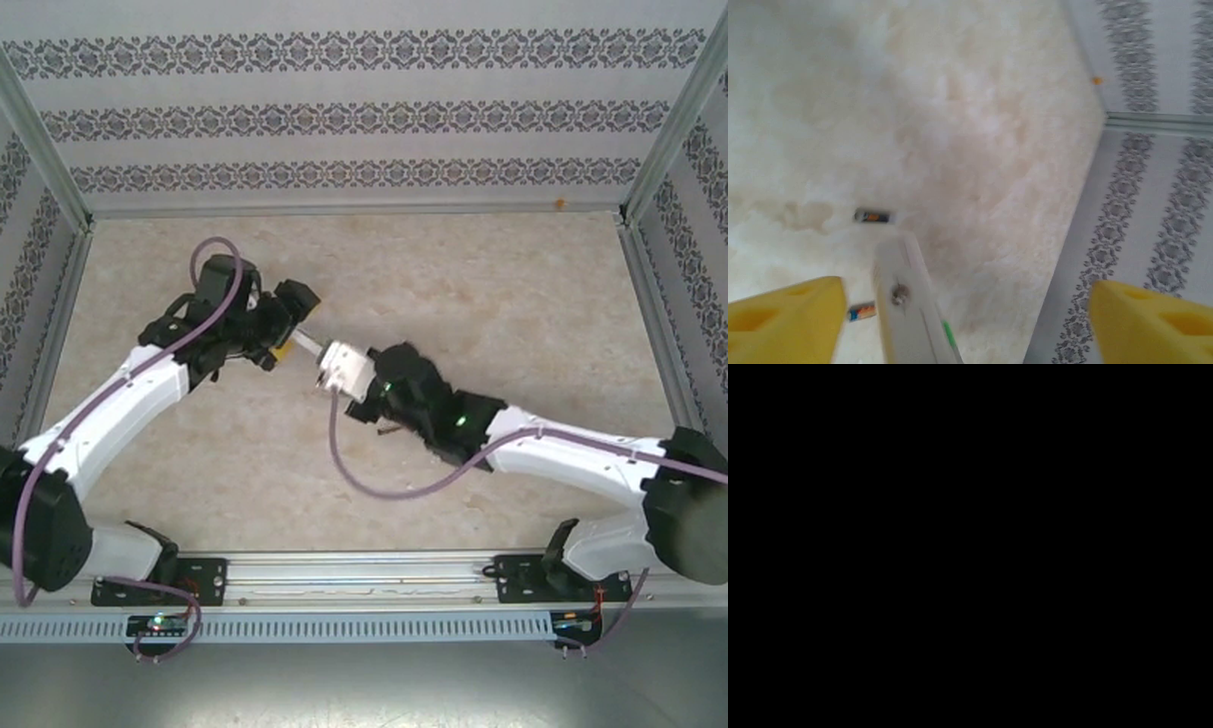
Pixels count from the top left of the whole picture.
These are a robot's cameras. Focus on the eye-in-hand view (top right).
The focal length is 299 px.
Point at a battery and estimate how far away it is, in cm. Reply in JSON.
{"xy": [873, 217], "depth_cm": 27.9}
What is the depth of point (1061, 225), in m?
0.67
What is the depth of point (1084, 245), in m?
0.74
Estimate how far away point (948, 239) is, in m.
0.38
